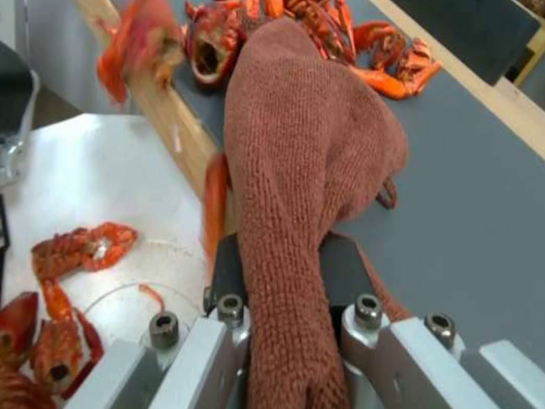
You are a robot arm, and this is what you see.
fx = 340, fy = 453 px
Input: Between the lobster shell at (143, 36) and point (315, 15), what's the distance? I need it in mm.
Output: 166 mm
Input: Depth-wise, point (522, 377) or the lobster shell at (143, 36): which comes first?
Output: Point (522, 377)
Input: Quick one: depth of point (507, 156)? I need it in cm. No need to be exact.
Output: 33 cm
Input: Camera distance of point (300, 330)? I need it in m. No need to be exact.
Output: 0.09 m
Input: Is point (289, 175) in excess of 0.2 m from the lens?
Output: No
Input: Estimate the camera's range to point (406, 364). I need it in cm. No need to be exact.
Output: 7 cm
